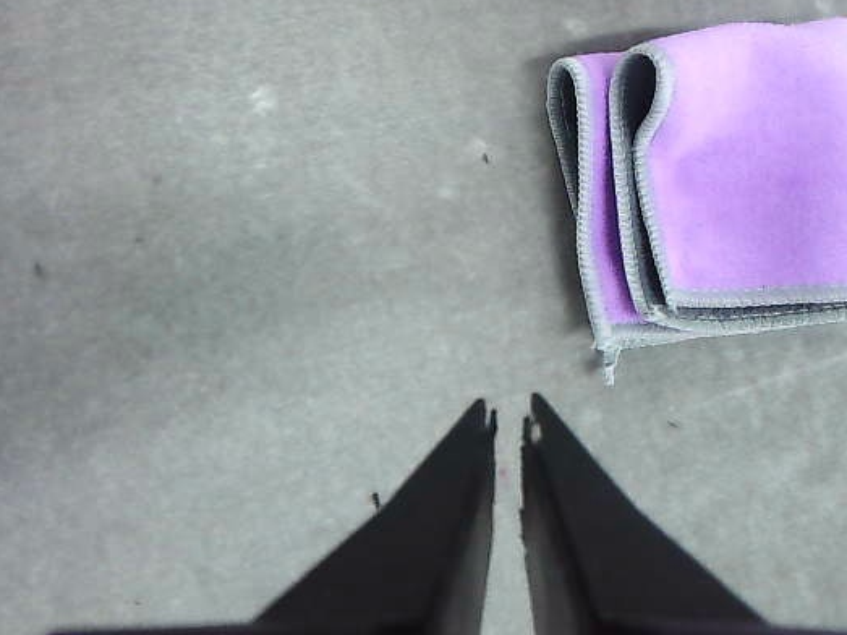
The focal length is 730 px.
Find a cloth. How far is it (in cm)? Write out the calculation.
Position in the image: (745, 174)
Opposite edges: (695, 31), (755, 333)
Size in pixels = sqrt((755 - 695)^2 + (333 - 31)^2) = 308 px
True size ≈ 11.8 cm
Distance = focal length * true size / size in pixels = 730 * 11.8 / 308 = 28.0 cm
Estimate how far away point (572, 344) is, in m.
0.276
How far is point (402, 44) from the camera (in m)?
0.278
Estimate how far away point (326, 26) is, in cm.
27.0
